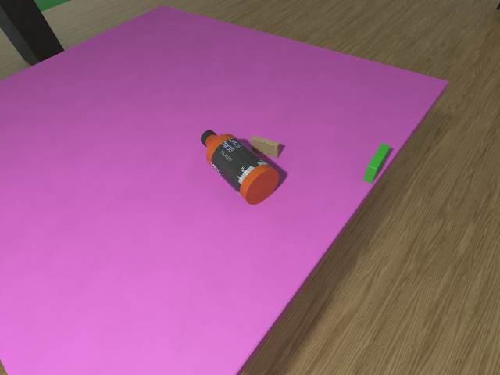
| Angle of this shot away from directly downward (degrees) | 39 |
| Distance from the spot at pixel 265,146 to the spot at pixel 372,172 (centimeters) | 18.4 |
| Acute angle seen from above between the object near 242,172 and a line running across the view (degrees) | 52 |
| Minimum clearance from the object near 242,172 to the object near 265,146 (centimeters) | 2.4 |
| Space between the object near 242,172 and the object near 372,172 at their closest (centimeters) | 13.8 |
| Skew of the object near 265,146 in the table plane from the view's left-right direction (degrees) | 28 |
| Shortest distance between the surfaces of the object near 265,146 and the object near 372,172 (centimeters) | 15.0 |
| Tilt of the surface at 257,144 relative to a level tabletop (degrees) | 89 |
